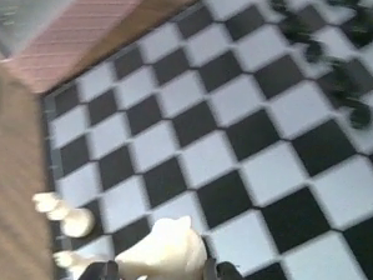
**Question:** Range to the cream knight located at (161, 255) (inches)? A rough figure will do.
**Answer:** It's 4 inches away.

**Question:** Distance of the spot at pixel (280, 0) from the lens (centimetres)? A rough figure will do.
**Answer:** Roughly 35 centimetres.

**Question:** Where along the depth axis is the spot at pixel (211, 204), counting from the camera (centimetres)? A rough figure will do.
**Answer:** Roughly 29 centimetres from the viewpoint.

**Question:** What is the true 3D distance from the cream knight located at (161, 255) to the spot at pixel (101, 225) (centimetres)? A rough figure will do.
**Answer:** They're about 24 centimetres apart.

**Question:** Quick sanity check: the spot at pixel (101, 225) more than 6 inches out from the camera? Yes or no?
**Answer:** yes

